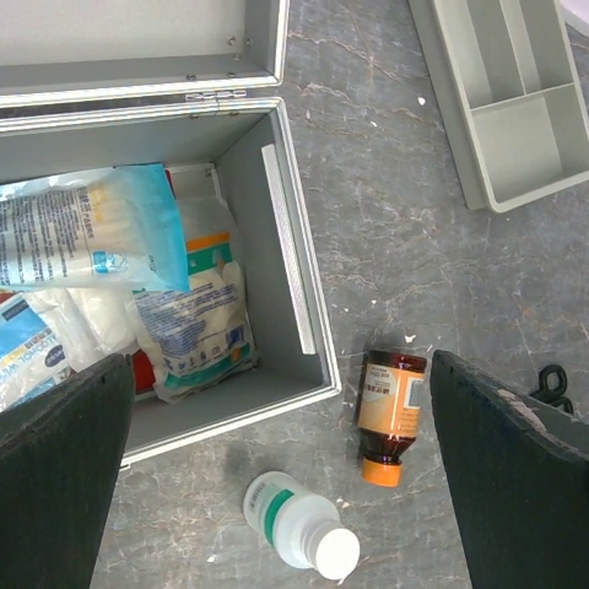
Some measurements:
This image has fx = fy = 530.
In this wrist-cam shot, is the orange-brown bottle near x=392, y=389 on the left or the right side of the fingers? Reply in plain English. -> right
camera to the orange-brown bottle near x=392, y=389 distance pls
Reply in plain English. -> That's 0.388 metres.
